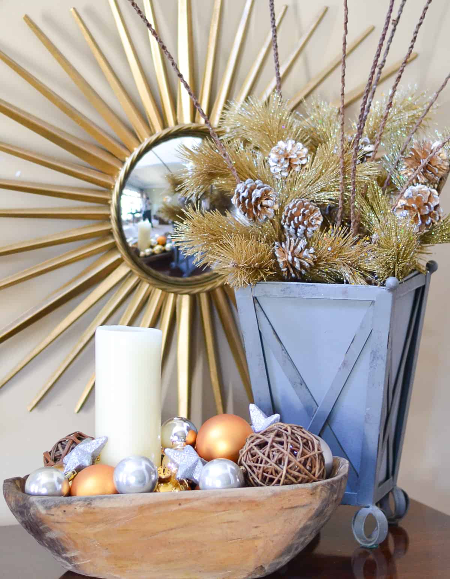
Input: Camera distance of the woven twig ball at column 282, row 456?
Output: 88.5 cm
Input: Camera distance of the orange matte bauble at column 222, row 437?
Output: 96.0 cm
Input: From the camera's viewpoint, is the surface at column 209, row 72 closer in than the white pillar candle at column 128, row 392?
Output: Nope
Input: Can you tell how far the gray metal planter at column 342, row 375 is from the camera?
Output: 100.3 cm
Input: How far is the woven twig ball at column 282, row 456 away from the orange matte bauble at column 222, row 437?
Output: 9.7 cm
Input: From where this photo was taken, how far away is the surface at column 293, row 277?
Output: 103.6 cm
